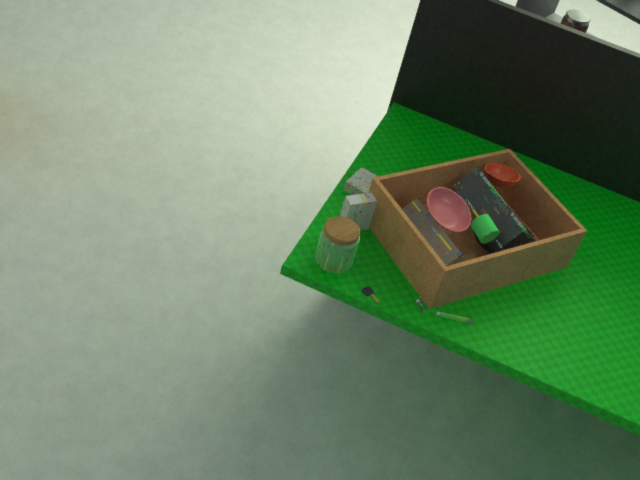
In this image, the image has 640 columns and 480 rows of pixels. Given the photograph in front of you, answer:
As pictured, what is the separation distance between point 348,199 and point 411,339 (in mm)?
993

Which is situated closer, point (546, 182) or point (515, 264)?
point (515, 264)

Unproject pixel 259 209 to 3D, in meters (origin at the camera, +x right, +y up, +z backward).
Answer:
(-0.214, 0.108, -3.154)

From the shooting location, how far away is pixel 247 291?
2867mm

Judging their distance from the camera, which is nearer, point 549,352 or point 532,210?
point 549,352

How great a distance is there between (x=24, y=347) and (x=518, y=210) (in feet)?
4.712

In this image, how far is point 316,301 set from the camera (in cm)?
289.3

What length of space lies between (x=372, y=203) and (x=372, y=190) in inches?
1.42

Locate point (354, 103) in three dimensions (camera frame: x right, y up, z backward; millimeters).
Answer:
(145, 572, -3729)

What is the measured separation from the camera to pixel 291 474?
7.953 ft

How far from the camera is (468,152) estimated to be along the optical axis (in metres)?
2.344

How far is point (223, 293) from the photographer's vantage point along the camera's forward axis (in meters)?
2.842

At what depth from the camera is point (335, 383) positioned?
2.672 meters

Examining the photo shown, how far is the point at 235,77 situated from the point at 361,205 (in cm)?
187.1

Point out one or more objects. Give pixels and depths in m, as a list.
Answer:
- cylinder [484,228]: 1.982 m

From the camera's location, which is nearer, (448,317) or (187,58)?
(448,317)

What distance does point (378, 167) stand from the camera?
7.306 feet

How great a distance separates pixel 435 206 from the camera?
2.007 meters
